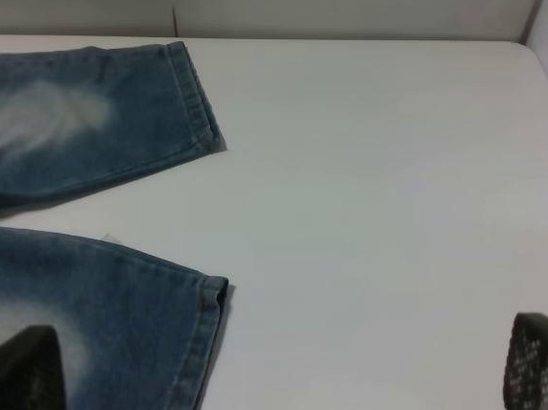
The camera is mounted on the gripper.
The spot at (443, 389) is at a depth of 38.9 centimetres.
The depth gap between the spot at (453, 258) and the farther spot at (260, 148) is 8.3 centimetres.
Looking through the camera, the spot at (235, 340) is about 40.9 centimetres away.
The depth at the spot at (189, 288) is 43.4 centimetres.
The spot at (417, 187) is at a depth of 51.9 centimetres.
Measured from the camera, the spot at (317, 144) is 55.5 centimetres away.
